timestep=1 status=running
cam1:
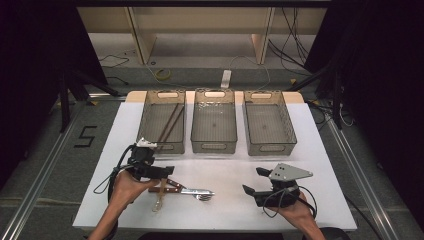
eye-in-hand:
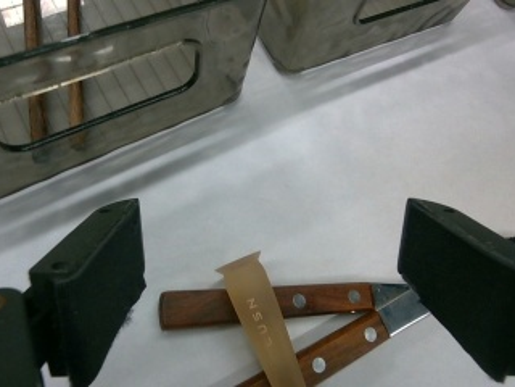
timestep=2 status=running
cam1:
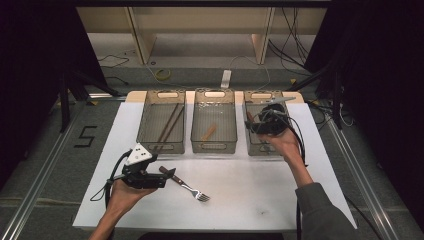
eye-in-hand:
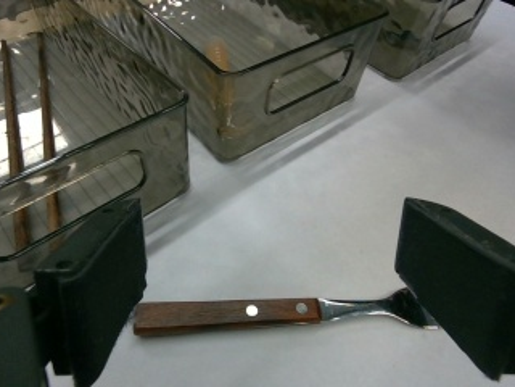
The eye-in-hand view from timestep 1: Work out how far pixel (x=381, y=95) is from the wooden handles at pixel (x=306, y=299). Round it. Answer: 0.14 m or so.
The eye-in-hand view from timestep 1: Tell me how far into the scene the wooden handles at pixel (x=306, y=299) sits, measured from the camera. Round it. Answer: The wooden handles at pixel (x=306, y=299) sits about 0.16 m away.
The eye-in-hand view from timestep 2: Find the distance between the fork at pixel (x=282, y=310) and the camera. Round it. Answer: Approximately 0.19 m.
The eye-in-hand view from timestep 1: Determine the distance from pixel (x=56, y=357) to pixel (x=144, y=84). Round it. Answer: I'd say 0.16 m.
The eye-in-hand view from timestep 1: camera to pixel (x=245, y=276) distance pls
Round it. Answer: Somewhere near 0.14 m.
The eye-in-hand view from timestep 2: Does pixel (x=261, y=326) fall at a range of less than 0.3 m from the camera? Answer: Yes.
